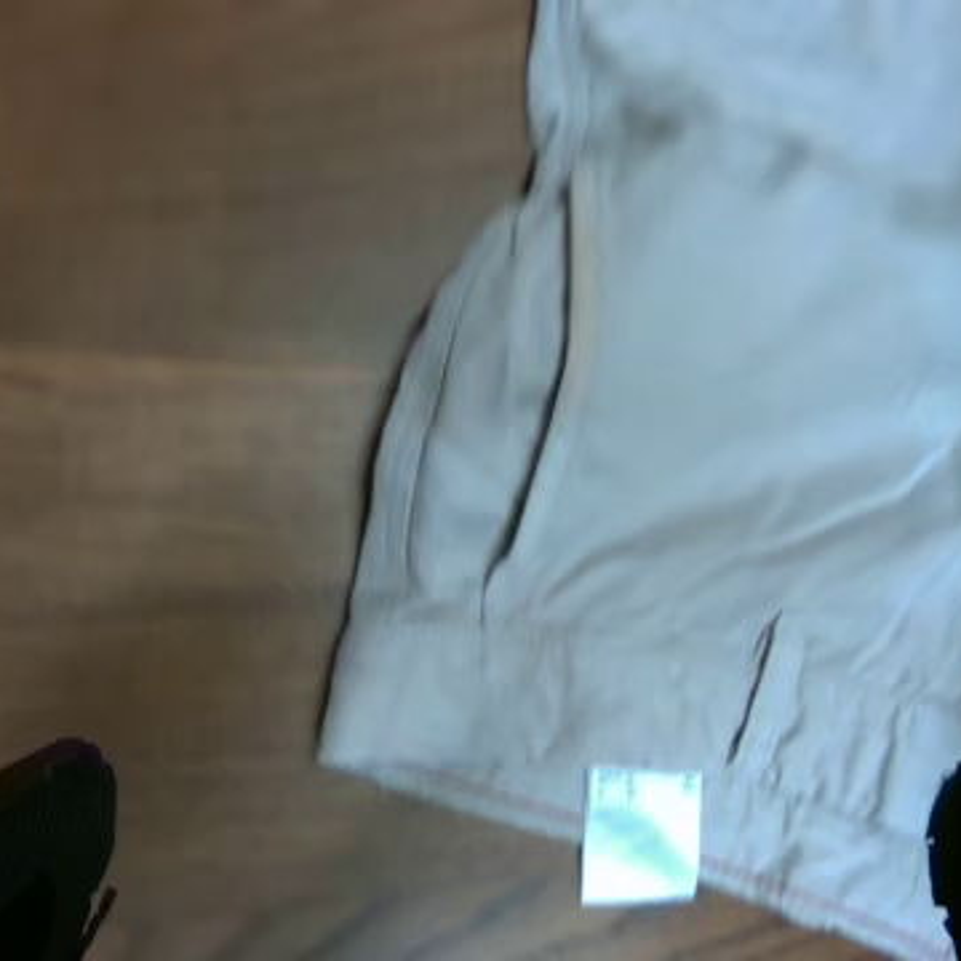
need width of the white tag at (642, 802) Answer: roughly 3.6 centimeters
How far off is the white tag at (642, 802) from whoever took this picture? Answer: roughly 26.7 centimeters
